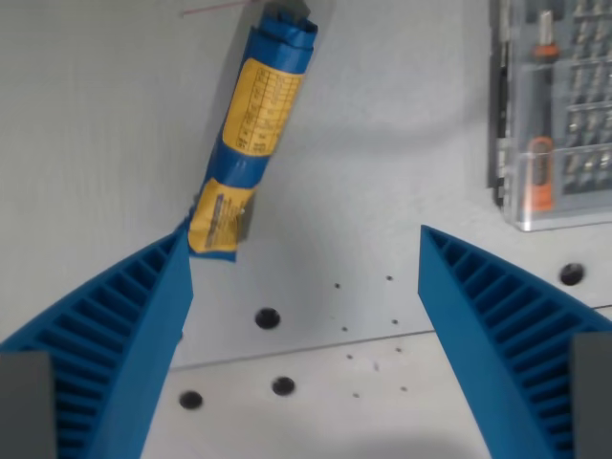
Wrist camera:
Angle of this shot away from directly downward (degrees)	26
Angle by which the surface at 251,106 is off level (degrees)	21
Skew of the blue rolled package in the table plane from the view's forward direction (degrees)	24
